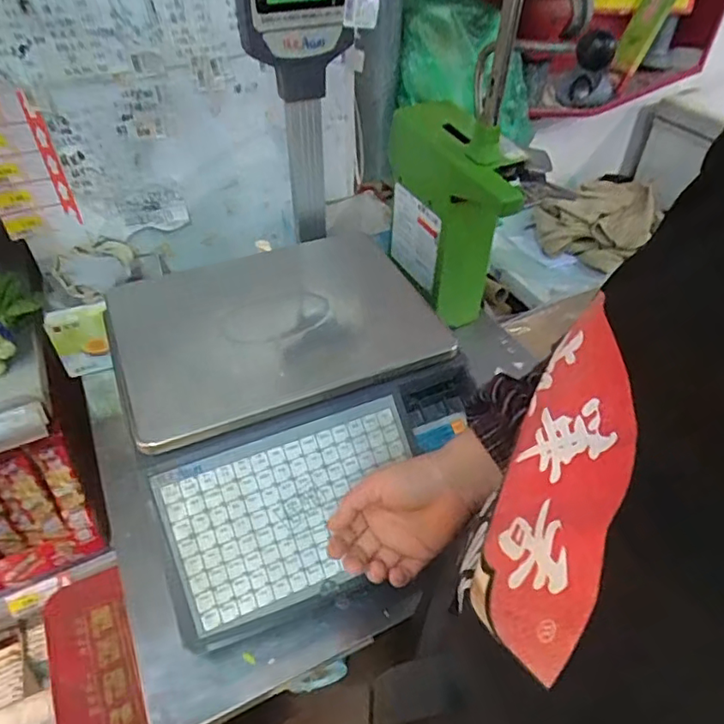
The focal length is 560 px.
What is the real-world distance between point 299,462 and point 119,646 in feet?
1.498

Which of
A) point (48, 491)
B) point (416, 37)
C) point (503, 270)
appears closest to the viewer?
point (48, 491)

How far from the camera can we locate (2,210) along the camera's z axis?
2.390ft

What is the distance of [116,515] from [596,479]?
55.6 centimetres

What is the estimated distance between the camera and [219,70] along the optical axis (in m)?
0.809

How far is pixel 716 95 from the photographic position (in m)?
1.753

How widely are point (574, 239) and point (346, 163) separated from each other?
738mm

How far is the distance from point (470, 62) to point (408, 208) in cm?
47.3

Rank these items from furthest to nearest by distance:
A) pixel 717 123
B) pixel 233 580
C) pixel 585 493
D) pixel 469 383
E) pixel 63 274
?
pixel 717 123
pixel 63 274
pixel 469 383
pixel 233 580
pixel 585 493

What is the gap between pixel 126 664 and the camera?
2.428ft

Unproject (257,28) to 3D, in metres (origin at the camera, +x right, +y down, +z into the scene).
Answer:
(-0.112, -0.359, 0.602)

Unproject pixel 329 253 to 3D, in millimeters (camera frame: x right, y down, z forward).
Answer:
(-42, -142, 732)

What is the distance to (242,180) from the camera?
857 millimetres

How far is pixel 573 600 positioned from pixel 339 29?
0.654 meters

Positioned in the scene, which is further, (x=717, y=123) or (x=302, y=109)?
(x=717, y=123)

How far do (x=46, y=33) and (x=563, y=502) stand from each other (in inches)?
29.03

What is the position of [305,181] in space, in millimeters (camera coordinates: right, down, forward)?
(-75, -241, 747)

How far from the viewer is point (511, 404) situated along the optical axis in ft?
1.462

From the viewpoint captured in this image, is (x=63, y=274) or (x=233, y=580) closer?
(x=233, y=580)

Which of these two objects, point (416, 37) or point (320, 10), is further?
point (416, 37)

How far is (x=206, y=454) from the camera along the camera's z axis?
50.3 cm

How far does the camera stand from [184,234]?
850mm

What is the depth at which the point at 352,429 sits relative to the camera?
21.54 inches
